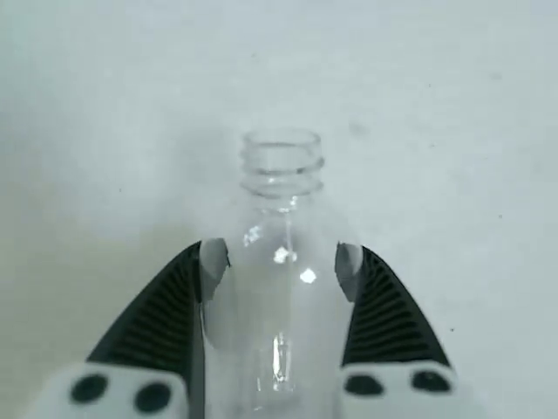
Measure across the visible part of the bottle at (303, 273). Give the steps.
Real size ≈ 4.7 cm
Endpoints: (202, 273), (359, 273)
Apparent size = 359 − 202 = 157 px
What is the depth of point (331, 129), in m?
0.140
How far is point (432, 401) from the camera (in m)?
0.071
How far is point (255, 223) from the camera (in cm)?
13.6
